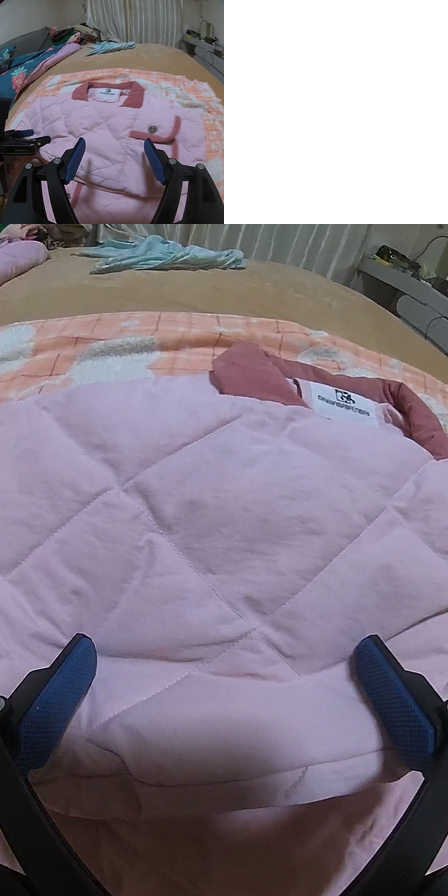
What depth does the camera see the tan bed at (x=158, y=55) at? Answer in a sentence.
From where the picture was taken, the tan bed at (x=158, y=55) is about 73.2 centimeters away.
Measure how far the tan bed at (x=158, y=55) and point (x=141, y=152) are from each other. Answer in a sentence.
Going straight from the tan bed at (x=158, y=55) to point (x=141, y=152) covers 86.4 centimeters.
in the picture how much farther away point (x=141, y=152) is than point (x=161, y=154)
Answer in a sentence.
The additional distance from the camera to point (x=141, y=152), beyond point (x=161, y=154), is 7.0 centimeters.
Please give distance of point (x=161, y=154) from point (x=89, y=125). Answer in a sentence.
From point (x=161, y=154) to point (x=89, y=125) it is 13.7 centimeters.
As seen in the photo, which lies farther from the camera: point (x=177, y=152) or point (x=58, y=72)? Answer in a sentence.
For point (x=177, y=152) versus point (x=58, y=72), the deeper object is point (x=58, y=72).
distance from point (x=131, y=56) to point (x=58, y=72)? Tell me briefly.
Straight-line distance, point (x=131, y=56) to point (x=58, y=72): 55.1 centimeters.
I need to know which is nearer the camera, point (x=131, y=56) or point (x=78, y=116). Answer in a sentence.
In the depth comparison of point (x=131, y=56) and point (x=78, y=116), the closer one is point (x=78, y=116).
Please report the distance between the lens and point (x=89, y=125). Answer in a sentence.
Looking through the camera, point (x=89, y=125) is about 19.0 centimeters away.
